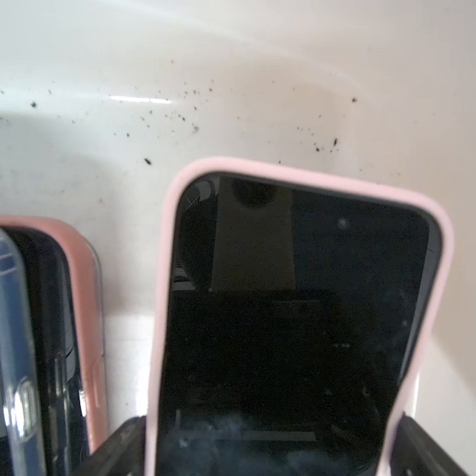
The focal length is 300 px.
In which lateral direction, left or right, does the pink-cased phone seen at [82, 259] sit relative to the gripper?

I'd say left.

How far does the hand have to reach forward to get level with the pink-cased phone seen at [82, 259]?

Looks like 29 mm.

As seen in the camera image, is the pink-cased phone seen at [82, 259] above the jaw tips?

Yes.

